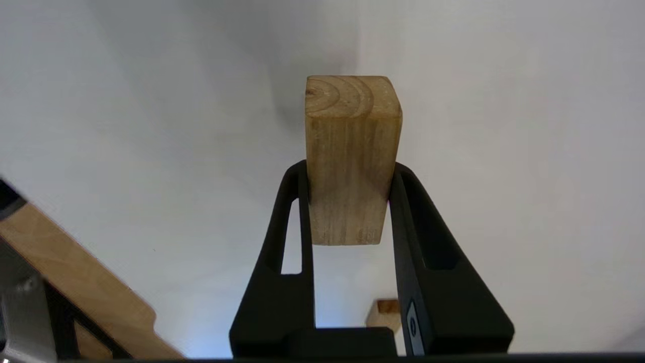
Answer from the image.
Grasp planning: width of the chunky arched block at pixel (349,157) in cm? 2.8 cm
Okay, the triangular block at pixel (383,314) versus the chunky arched block at pixel (349,157): which one's closer to the camera? the chunky arched block
Could you tell me how long the chunky arched block at pixel (349,157) is in the real world in cm? 6.2 cm
